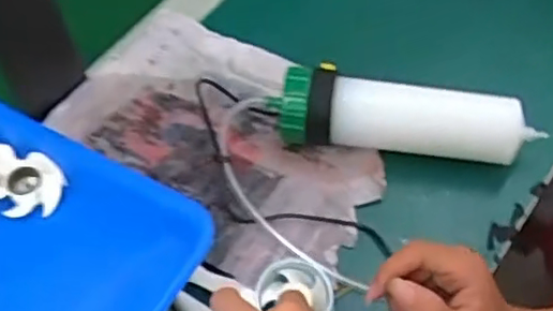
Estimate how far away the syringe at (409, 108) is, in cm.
54.2
